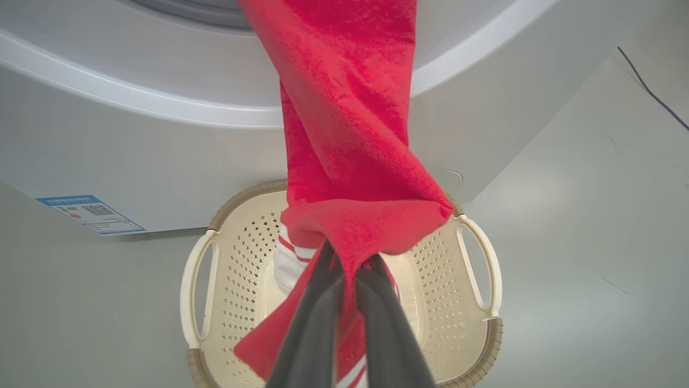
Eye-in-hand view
From where the camera stands, is the point at (296,125) or the point at (178,242) closer? Answer: The point at (296,125)
The point at (70,316) — depth? Answer: 32.6 centimeters
Using depth, how far is the point at (296,125) from the point at (219,113)? Answer: 8.8 centimeters
Is distance camera to the point at (219,113) smaller than 30 centimeters? Answer: Yes
Would the point at (84,295) be more than 78 centimeters from the camera in this shot? Answer: No
